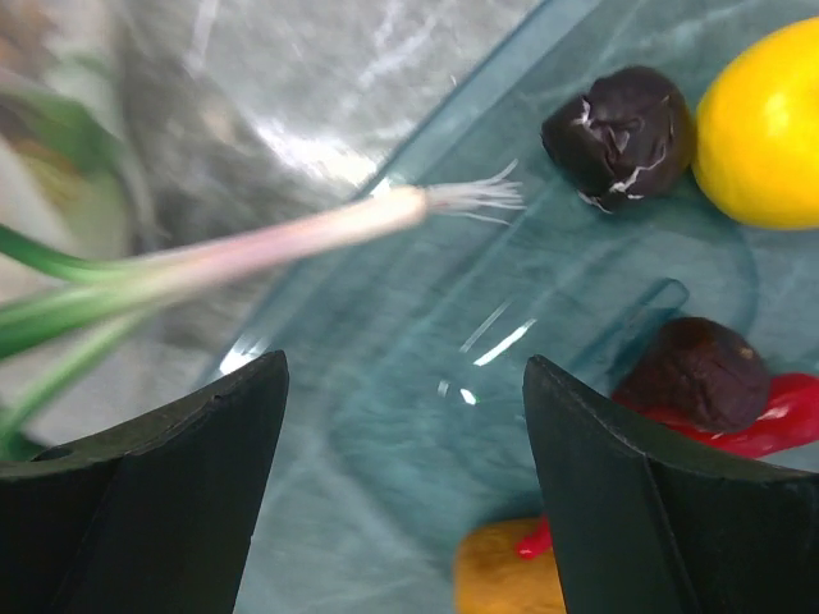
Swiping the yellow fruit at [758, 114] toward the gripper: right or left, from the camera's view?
left

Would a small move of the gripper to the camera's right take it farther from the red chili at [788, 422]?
no

